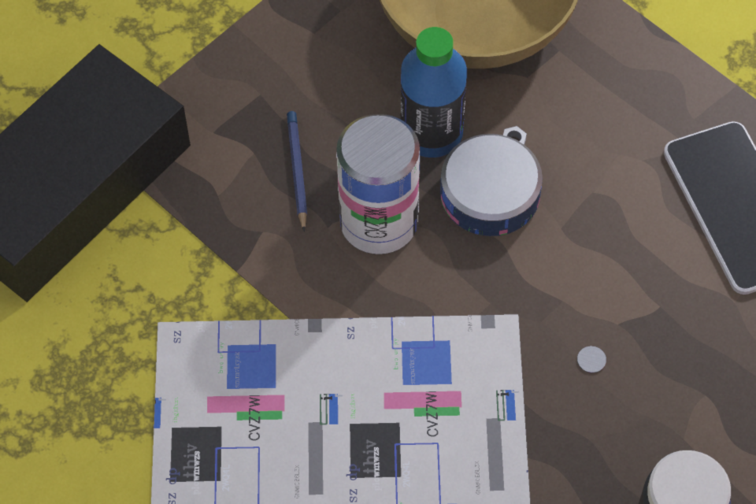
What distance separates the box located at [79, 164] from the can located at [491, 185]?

0.34 m

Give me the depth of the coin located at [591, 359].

1.57 m

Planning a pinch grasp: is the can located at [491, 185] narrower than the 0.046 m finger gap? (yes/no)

No

